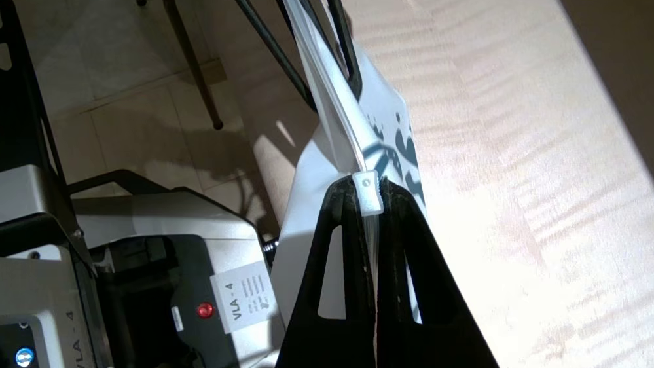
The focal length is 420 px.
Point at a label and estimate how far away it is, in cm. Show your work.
Location: (247, 305)
Edge pixels: (235, 268), (252, 324)
Apparent span = √((252 - 235)² + (324 - 268)²) = 59 px
True span ≈ 10.0 cm
Depth = focal length × true span / apparent span = 420 × 10.0 / 59 = 71.2 cm
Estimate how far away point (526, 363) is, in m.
0.23
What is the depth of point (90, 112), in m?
1.06
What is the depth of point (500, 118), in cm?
25.2
